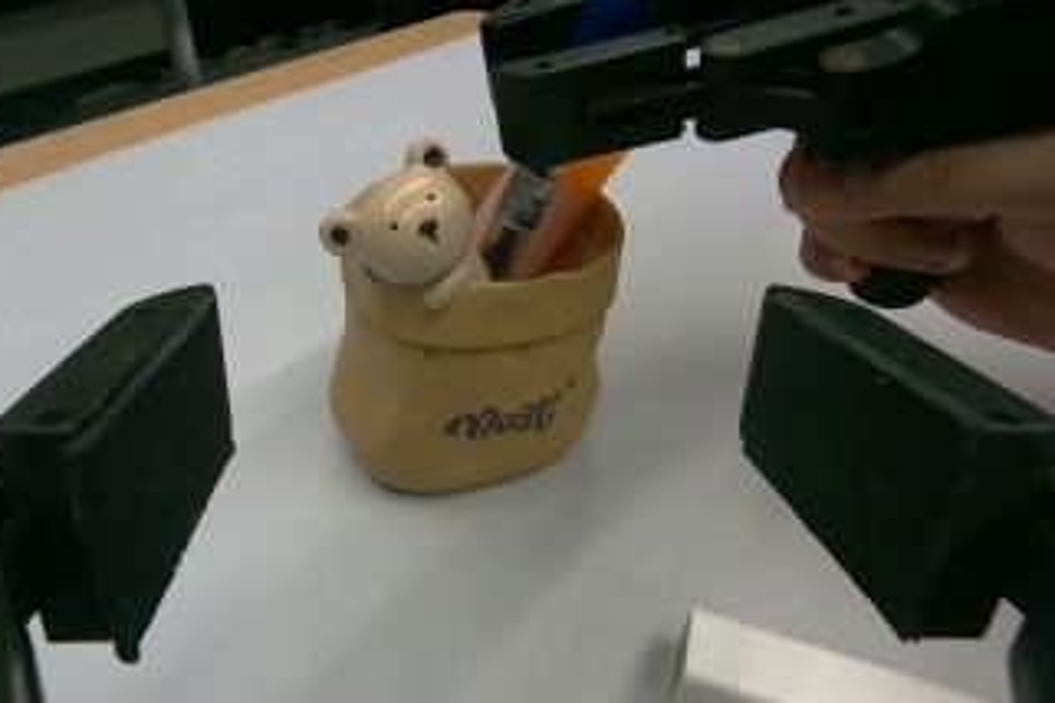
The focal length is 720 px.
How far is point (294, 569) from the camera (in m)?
0.203
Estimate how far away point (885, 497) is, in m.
0.081
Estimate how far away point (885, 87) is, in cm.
13.5
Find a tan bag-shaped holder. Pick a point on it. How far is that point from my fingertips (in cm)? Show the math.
Where the fingertips would meet: at (500, 374), depth: about 11.2 cm
Tan bag-shaped holder: at (465, 382), depth: about 19.0 cm
Forward = object depth - fingertip depth = 19.0 - 11.2 = 7.8 cm
Right of the fingertips: about -0.2 cm
Down from the fingertips: about 0.4 cm
Total distance = sqrt(forward^2 + right^2 + down^2) = sqrt(7.8^2 + (-0.2)^2 + 0.4^2) = 7.8 cm
